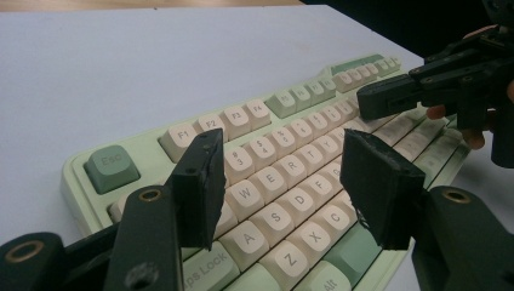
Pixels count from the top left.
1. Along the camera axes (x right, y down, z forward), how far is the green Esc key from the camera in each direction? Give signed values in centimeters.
(-6.6, 1.1, 11.9)
